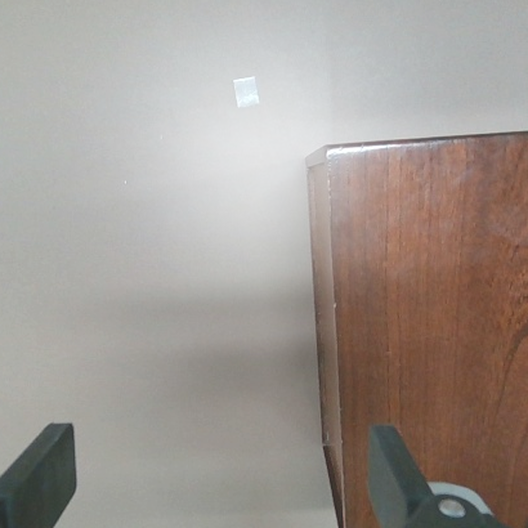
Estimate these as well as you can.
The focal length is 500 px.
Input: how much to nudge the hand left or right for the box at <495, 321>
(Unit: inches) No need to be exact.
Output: right by 7
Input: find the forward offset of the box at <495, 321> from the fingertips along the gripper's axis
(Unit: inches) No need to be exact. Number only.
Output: 8
